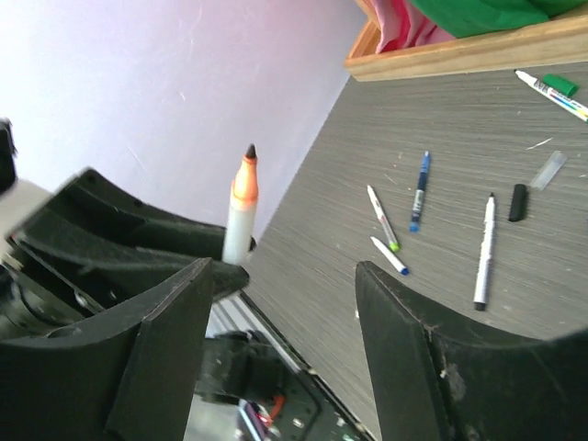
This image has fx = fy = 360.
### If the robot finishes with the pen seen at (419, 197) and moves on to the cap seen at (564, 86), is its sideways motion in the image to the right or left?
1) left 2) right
2) right

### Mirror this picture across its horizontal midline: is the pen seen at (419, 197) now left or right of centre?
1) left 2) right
2) right

